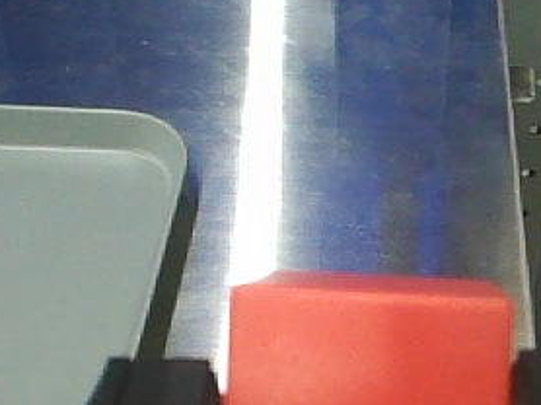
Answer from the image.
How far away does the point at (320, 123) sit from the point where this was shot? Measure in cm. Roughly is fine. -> ~44 cm
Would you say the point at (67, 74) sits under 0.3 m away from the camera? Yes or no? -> no
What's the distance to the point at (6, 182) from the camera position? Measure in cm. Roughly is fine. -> ~42 cm
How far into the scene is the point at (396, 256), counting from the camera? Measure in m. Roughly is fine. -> ~0.38 m
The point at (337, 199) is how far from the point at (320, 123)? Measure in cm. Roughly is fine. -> ~5 cm
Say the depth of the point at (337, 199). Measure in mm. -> ~408 mm
